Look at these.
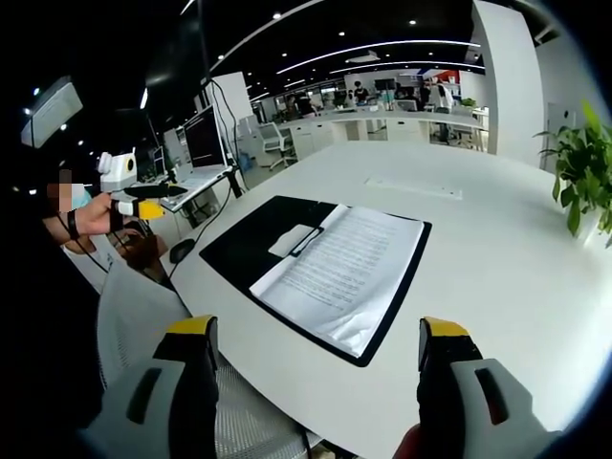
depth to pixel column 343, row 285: 29.7 centimetres
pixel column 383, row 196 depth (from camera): 50.9 centimetres
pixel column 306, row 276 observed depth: 32.9 centimetres
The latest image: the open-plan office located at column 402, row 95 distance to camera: 370.4 centimetres
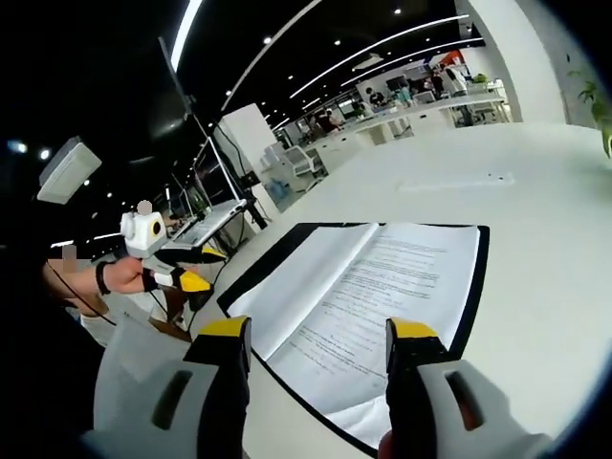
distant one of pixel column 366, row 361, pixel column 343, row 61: pixel column 343, row 61
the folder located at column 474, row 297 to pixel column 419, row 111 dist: 233.5 centimetres
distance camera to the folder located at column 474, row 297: 16.0 centimetres
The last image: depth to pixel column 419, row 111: 172.0 centimetres
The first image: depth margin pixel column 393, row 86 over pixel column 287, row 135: 92.5 centimetres
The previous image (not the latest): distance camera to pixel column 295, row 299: 29.4 centimetres
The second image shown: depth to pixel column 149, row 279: 25.4 centimetres
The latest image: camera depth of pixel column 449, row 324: 15.2 centimetres
